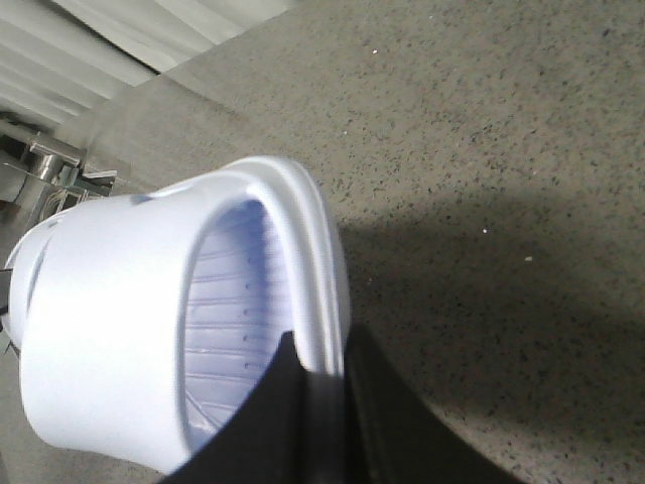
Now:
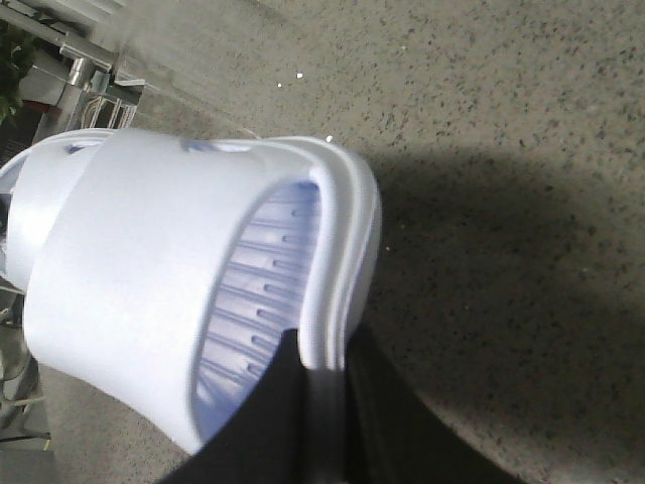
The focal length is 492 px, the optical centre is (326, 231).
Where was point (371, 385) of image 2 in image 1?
on the gripper
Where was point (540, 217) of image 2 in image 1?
[449, 238]
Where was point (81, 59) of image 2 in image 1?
[50, 156]
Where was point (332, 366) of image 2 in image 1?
moved
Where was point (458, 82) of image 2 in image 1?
[387, 154]
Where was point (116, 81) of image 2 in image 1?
[84, 174]
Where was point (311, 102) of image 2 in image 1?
hidden
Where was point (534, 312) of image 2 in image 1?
[450, 302]
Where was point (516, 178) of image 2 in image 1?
[431, 215]
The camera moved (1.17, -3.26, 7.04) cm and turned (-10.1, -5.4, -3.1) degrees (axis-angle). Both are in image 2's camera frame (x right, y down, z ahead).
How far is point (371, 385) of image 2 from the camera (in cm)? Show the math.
In image 1: it moves with the camera, so can't triangulate
Estimated depth ≈ 8.5 cm
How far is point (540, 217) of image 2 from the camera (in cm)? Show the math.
In image 1: (449, 238)
Lens distortion: small
Corrected for the turn = (449, 238) rotated by (10.1, 5.4, 3.1) degrees = (503, 158)
Shift in y = 158 − 217 = -59 px
Pixels from centre = 158 − 231 = -73 px
Depth = (focal length × move down − pixels from centre × move ahead) / shift = (492 × (-3.26) − (-73) × 7.04) / (-59) = (-1603.92 − (-513.92)) / (-59) = -1090 / (-59) = 18.5 cm
